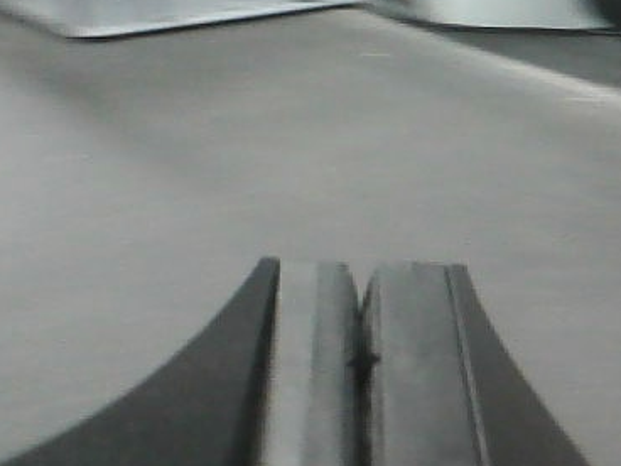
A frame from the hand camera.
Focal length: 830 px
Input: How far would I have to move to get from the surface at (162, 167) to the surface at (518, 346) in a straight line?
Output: ~27 centimetres.
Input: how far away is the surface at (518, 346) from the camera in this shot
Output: ~38 centimetres.
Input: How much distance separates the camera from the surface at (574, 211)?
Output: ~52 centimetres.
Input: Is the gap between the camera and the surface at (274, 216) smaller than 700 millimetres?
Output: Yes.
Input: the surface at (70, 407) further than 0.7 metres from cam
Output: No.
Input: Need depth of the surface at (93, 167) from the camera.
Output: ~55 centimetres.
